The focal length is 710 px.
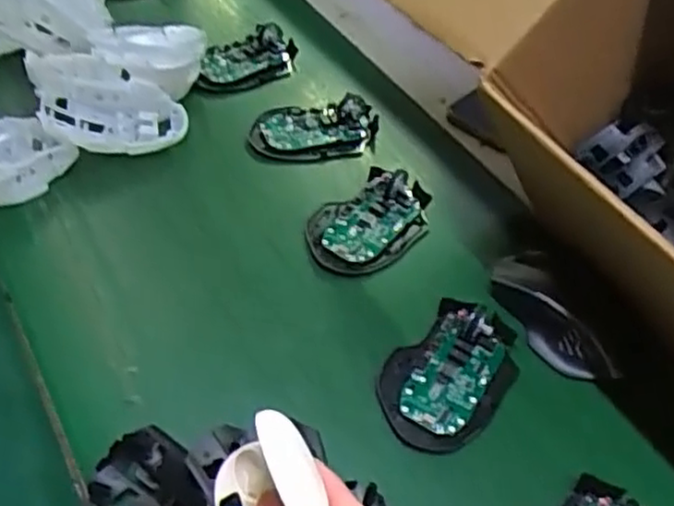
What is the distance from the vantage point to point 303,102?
26.65 inches

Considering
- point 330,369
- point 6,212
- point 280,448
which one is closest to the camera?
point 280,448

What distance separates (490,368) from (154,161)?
0.336 m

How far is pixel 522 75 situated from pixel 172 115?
30.7 cm

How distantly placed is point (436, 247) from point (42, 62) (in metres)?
0.361

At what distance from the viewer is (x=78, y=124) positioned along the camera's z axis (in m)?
0.604

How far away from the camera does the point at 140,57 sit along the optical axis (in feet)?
2.034

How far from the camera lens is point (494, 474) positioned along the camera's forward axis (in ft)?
1.398

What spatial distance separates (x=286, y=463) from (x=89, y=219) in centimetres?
34.9

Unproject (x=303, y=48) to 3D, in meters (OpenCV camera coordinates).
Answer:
(-0.037, -0.222, 0.773)

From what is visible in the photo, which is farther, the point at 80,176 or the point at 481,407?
the point at 80,176

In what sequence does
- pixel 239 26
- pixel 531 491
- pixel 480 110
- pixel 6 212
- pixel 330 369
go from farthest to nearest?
pixel 239 26, pixel 480 110, pixel 6 212, pixel 330 369, pixel 531 491

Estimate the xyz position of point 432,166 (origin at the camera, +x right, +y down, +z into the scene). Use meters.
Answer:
(0.089, -0.080, 0.660)

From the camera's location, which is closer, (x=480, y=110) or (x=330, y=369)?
(x=330, y=369)

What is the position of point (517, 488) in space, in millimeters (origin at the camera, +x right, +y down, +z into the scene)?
(107, 140, 421)

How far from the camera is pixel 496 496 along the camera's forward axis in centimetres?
41.7

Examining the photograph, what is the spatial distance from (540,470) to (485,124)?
325mm

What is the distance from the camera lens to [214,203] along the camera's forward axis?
1.967 ft

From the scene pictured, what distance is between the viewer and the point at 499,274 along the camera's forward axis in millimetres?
523

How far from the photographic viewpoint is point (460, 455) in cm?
43.5

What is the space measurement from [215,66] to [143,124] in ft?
0.425

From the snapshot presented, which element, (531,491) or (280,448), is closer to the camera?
(280,448)

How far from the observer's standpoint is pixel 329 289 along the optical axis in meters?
0.535
